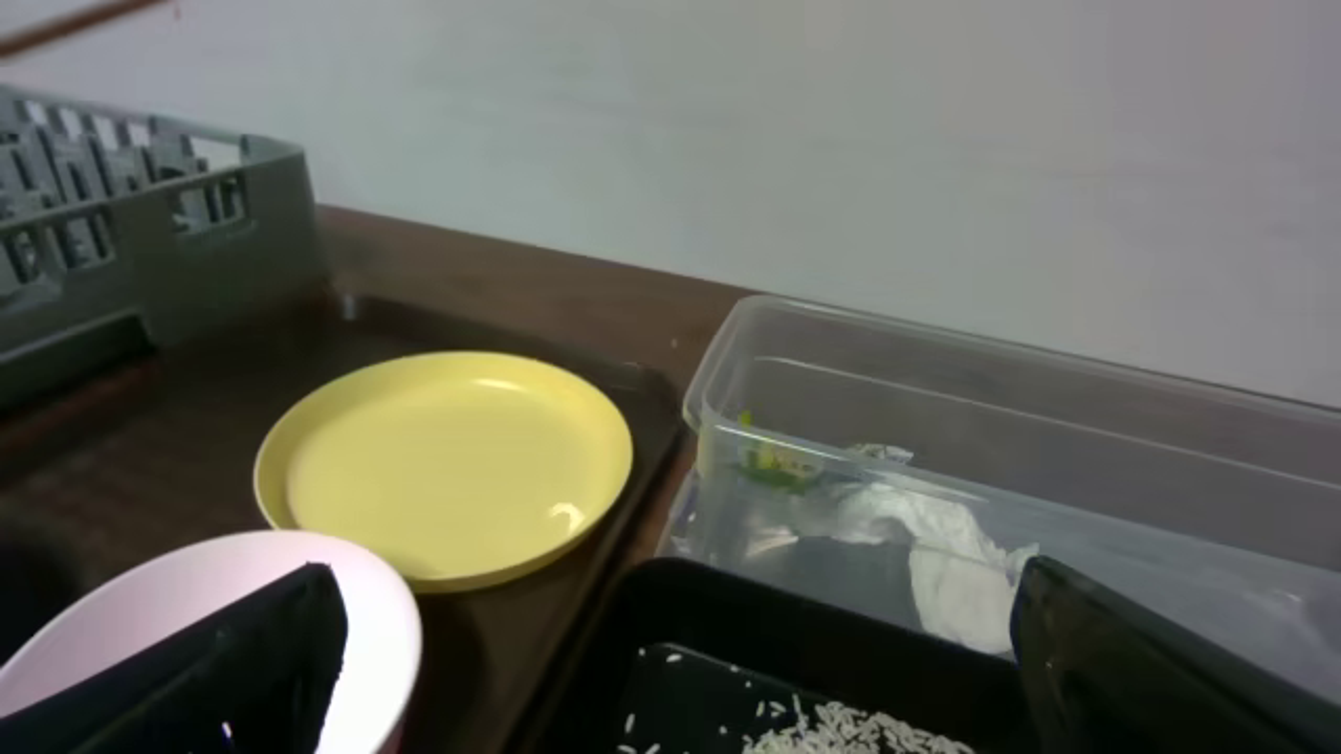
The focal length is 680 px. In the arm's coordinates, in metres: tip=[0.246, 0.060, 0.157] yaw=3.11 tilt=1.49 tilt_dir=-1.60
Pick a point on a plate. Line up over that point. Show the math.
Plate: at (449, 459)
Going straight down, the gripper lands: below the image
Gap right in the image ≈ -0.108 m
Gap up in the image ≈ 0.232 m
Image right, in the arm's axes = (cos(yaw), sin(yaw)) = (cos(3.11), sin(3.11)) = (-1.000, 0.032)
Image up, in the arm's axes = (-sin(yaw), cos(yaw)) = (-0.032, -1.000)
Move = gap right · image right + gap up · image up = -0.108 · (-1.000, 0.032) + 0.232 · (-0.032, -1.000) = (0.101, -0.235) m
Goal = tip + move = (0.246, 0.060) + (0.101, -0.235) = (0.347, -0.175) m
Distance to move = √(0.101² + (-0.235)²) = 0.256 m
Already lined up (within 0.02 m)? 0.256 ≥ 0.02, so no
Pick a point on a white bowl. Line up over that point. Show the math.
White bowl: at (202, 577)
Going straight down, the gripper lands: below the image
Gap right in the image ≈ -0.158 m
Gap up in the image ≈ 0.107 m
Image right, in the arm's axes = (cos(yaw), sin(yaw)) = (cos(3.11), sin(3.11)) = (-1.000, 0.032)
Image up, in the arm's axes = (-sin(yaw), cos(yaw)) = (-0.032, -1.000)
Move = gap right · image right + gap up · image up = -0.158 · (-1.000, 0.032) + 0.107 · (-0.032, -1.000) = (0.155, -0.112) m
Goal = tip + move = (0.246, 0.060) + (0.155, -0.112) = (0.401, -0.052) m
Distance to move = √(0.155² + (-0.112)²) = 0.191 m
Already lined up (within 0.02 m)? 0.191 ≥ 0.02, so no
